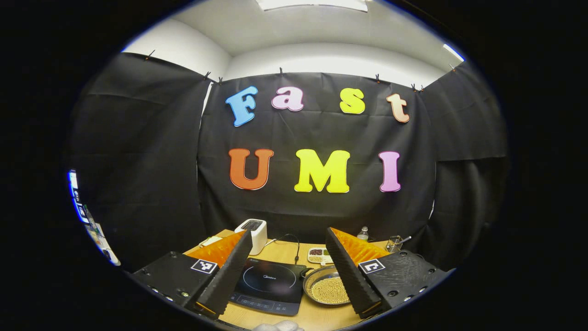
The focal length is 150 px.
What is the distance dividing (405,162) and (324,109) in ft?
2.226

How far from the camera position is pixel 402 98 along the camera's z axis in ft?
2.472

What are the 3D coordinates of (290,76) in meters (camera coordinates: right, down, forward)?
(-0.014, -0.768, 0.902)

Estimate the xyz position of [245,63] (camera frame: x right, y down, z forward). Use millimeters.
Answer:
(-468, -1199, 1085)

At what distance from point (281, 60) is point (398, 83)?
41.48 inches

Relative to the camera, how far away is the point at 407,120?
76.3 centimetres

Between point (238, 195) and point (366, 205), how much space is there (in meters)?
0.823

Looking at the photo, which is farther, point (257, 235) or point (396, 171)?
point (396, 171)

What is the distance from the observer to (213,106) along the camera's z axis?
93.5 cm

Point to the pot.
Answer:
(326, 287)

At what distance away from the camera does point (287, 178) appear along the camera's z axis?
882 mm

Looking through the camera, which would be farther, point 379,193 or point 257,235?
point 379,193

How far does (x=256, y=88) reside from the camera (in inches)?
36.88

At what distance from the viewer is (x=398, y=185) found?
0.766 metres

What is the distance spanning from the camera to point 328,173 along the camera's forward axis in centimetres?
85.8

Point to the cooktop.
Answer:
(271,282)

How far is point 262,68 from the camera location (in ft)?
3.405

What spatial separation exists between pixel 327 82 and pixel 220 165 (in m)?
0.993

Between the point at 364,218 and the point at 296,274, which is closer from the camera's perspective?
the point at 296,274
